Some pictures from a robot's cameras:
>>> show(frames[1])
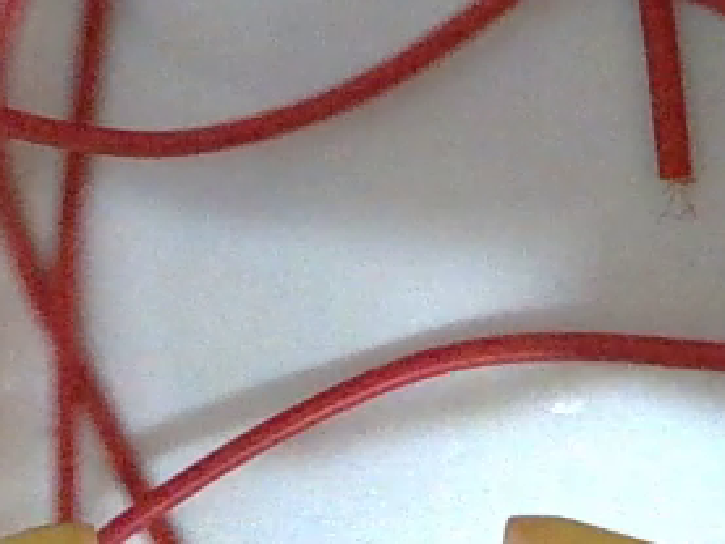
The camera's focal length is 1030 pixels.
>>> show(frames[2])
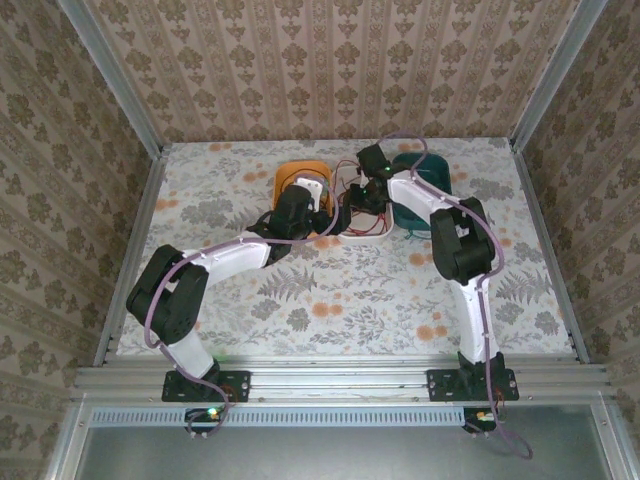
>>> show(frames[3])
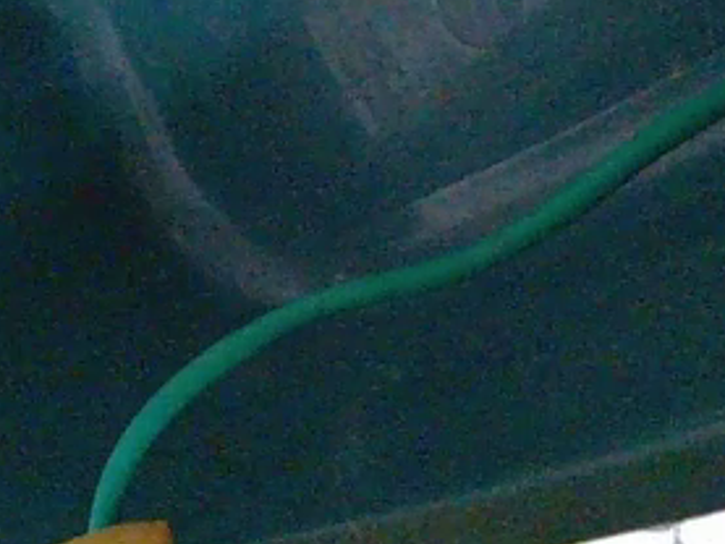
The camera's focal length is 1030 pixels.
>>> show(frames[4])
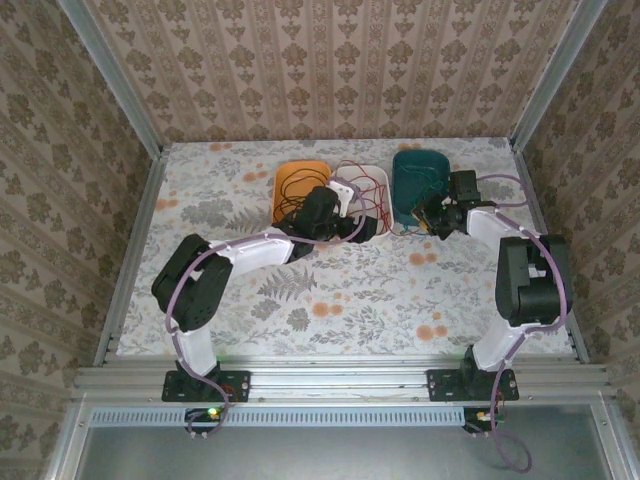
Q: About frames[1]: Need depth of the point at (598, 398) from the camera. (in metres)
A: 0.118 meters
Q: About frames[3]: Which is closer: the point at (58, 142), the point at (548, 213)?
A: The point at (548, 213)
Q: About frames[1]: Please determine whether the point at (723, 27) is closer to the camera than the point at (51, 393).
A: Yep
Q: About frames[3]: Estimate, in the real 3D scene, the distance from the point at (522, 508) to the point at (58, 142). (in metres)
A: 0.112 meters
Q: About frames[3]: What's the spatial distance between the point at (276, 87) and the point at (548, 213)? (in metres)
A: 0.047 meters
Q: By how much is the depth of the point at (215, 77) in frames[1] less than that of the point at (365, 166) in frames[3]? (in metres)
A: 0.027 meters
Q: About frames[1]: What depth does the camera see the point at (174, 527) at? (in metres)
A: 0.139 meters
